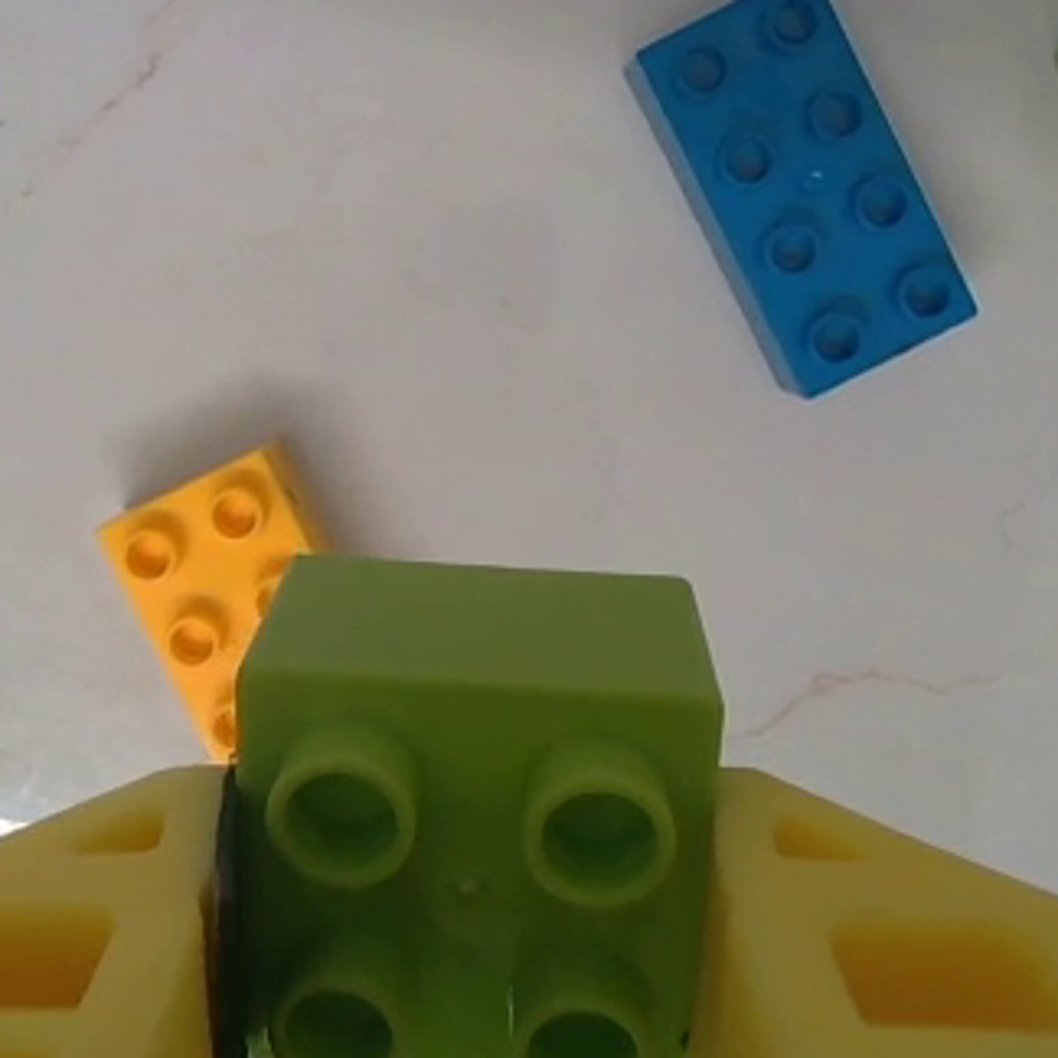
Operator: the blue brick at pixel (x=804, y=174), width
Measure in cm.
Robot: I'd put it at 3.4 centimetres.
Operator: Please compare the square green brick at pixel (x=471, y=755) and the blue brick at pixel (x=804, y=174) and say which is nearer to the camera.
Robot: That's the square green brick.
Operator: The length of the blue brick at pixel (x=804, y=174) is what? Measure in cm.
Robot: My estimate is 6.3 centimetres.
